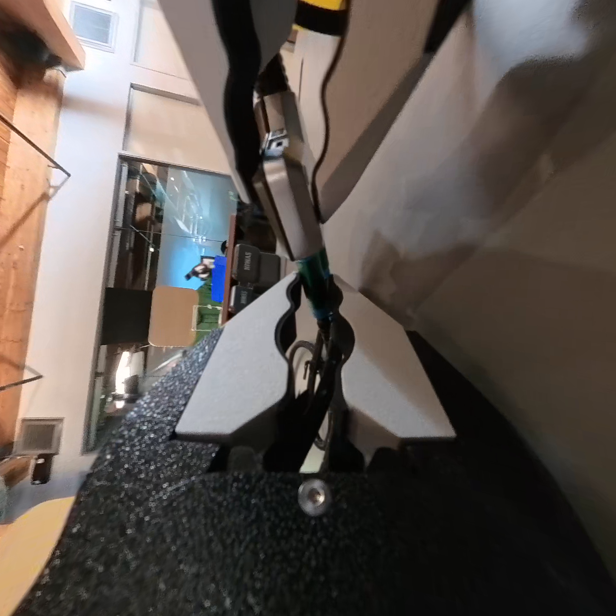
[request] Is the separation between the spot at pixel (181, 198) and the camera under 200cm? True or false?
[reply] False.
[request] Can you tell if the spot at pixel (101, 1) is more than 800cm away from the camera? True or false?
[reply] False.
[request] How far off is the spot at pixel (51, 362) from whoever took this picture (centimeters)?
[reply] 330.3cm.
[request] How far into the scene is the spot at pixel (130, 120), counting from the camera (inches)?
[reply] 143.4in.
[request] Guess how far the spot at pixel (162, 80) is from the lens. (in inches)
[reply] 146.2in.
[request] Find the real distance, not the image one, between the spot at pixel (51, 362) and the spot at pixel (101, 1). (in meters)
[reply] 4.589m.
